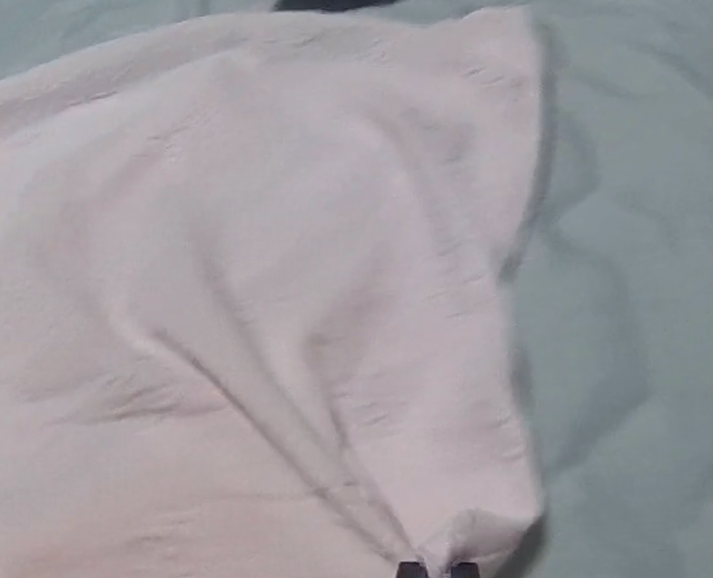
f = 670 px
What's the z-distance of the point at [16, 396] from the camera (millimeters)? 240 millimeters or so.
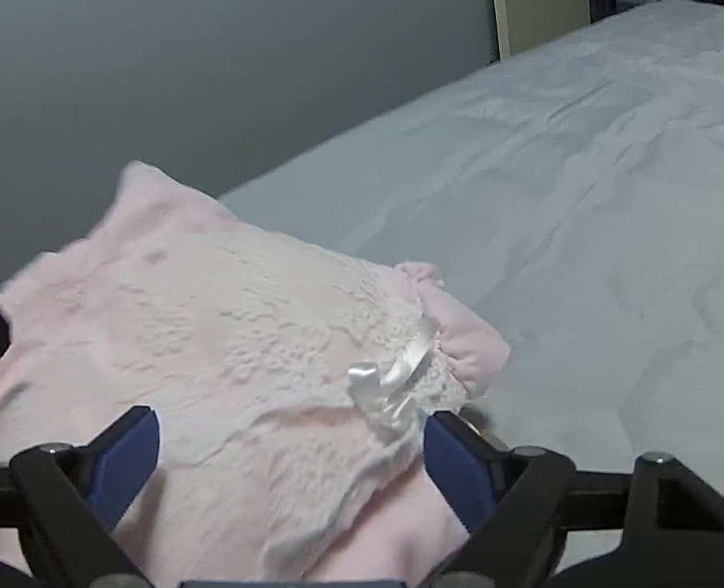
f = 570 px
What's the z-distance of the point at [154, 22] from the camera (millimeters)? 1146 millimeters or so.
